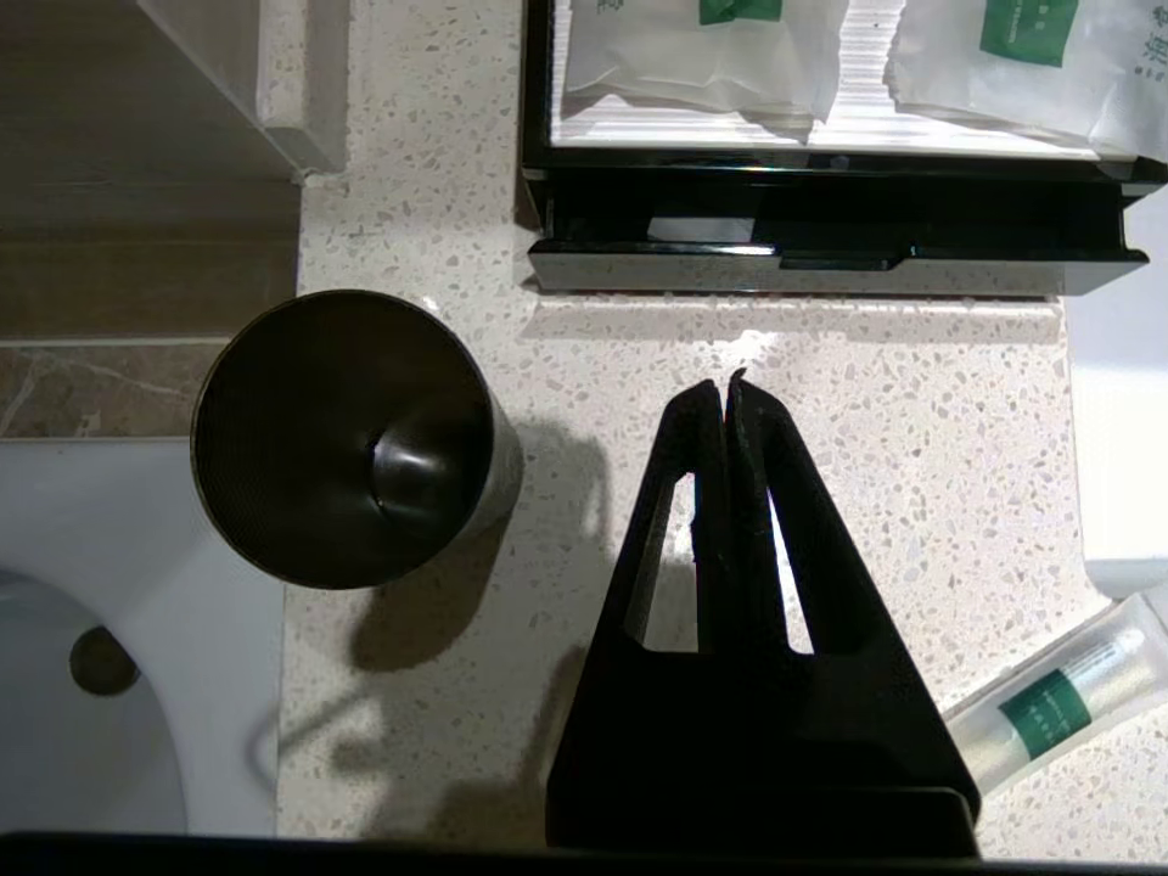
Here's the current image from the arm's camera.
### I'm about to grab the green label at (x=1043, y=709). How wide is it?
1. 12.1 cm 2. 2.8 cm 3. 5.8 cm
2

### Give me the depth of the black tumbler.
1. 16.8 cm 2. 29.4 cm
2

